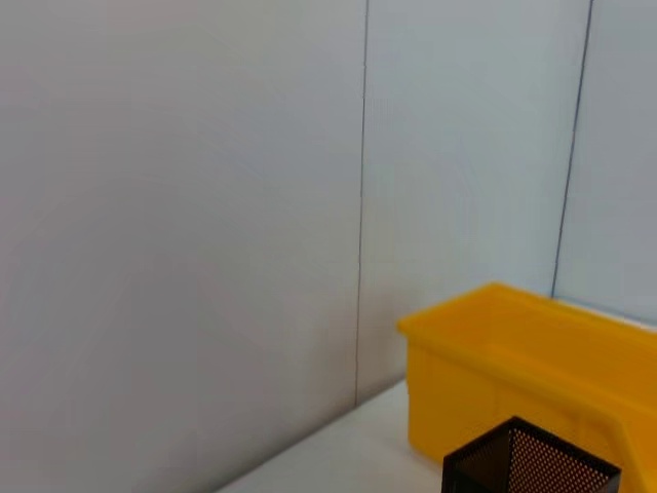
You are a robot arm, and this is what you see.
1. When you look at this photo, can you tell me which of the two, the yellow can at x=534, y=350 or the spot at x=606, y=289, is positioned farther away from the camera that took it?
spot at x=606, y=289
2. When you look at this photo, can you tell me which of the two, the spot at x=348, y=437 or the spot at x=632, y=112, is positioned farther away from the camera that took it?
spot at x=632, y=112
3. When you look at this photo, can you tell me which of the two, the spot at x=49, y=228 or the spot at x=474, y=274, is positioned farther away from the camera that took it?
spot at x=474, y=274
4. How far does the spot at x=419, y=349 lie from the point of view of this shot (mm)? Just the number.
505
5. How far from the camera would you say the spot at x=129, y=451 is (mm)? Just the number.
448
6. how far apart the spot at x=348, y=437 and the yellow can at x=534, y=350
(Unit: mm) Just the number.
185
